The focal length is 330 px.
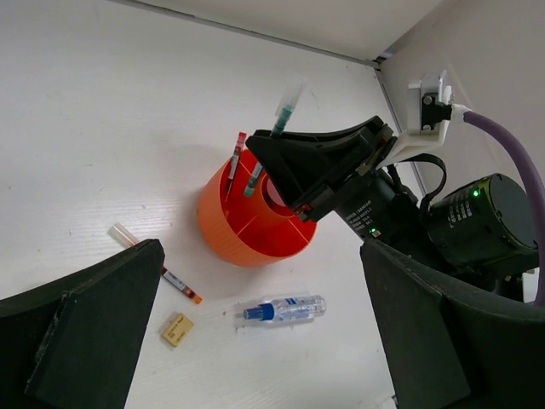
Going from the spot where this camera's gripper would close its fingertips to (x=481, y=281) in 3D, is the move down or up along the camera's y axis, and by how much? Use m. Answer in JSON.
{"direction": "down", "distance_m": 0.041}

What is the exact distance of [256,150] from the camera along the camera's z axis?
1.041 ft

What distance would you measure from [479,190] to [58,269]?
15.83 inches

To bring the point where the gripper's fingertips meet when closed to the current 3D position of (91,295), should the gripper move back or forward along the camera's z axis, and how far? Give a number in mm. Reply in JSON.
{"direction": "back", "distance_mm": 56}

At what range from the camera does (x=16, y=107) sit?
1.254 ft

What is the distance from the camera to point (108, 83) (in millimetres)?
454

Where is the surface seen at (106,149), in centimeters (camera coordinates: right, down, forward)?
(-21.6, -7.7, 42.3)

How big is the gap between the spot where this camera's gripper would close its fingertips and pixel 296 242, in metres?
0.289

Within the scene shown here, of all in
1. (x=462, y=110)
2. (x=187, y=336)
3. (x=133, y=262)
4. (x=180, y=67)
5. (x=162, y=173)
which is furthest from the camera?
(x=180, y=67)

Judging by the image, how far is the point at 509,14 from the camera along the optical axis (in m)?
0.681

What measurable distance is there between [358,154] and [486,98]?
662 mm

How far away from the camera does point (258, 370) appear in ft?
1.432

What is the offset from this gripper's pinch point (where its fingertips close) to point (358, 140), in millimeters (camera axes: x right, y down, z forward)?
(69, -69, 105)

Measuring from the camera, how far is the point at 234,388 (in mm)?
412

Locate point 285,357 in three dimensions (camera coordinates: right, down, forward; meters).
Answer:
(0.015, 0.206, 0.463)

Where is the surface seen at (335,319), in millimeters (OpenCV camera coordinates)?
(98, 176, 532)

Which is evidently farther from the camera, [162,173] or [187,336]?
[162,173]

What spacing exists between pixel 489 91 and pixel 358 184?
2.187 ft

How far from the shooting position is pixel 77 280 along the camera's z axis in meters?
0.095

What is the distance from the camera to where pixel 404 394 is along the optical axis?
104 millimetres

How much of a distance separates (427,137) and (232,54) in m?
0.473

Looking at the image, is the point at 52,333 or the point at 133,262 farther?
the point at 133,262

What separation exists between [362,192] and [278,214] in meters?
0.139

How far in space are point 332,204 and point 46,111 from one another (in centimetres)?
36.4

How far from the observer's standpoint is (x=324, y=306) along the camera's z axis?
493 mm

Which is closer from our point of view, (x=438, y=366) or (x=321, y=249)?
(x=438, y=366)

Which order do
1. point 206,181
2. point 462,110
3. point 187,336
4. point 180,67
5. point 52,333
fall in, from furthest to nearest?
point 180,67, point 206,181, point 187,336, point 462,110, point 52,333
